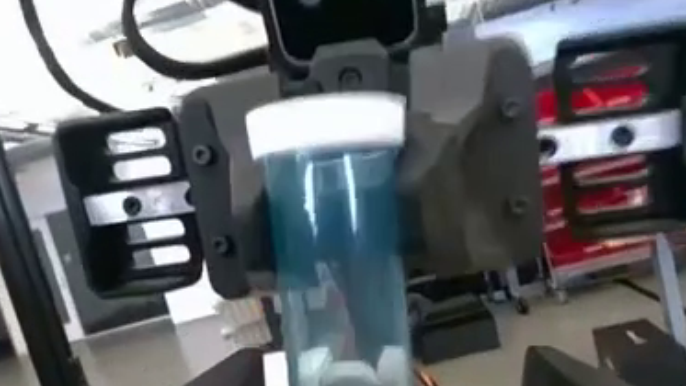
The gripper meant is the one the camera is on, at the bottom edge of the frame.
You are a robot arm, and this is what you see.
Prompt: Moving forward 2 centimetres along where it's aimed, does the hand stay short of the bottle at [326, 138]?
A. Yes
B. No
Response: B

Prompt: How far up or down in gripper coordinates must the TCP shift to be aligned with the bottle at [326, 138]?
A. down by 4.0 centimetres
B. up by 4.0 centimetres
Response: B

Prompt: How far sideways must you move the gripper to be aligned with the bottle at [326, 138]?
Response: Left by 1.2 centimetres.

